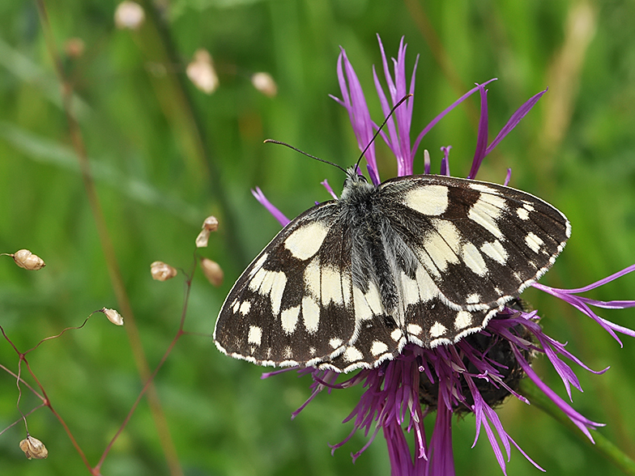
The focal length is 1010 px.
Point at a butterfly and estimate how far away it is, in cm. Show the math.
Location: (389, 272)
Edges: (214, 330), (564, 216)
Size in the image = √((564 - 214)² + (330 - 216)²) = 368 px
Actual size ≈ 4.6 cm
Depth = focal length × actual size / size in the image = 1010 × 4.6 / 368 = 12.6 cm
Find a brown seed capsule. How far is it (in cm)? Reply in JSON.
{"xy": [202, 72], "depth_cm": 14.8}
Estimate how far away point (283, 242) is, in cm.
13.1
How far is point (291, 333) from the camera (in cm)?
12.5
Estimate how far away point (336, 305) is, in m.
0.126
